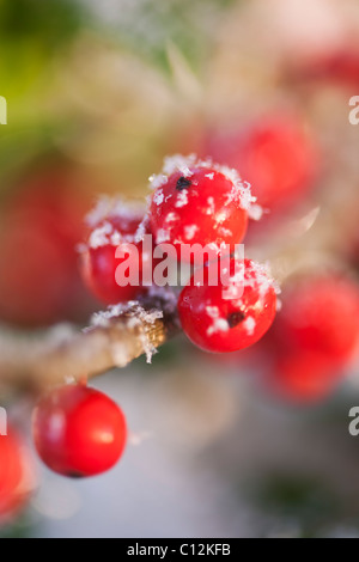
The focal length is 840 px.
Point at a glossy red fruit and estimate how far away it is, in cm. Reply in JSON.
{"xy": [271, 158], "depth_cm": 8.1}
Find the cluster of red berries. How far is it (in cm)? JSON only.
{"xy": [190, 223], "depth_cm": 5.4}
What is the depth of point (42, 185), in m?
0.103
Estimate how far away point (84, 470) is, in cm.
6.1
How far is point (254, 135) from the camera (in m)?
0.083
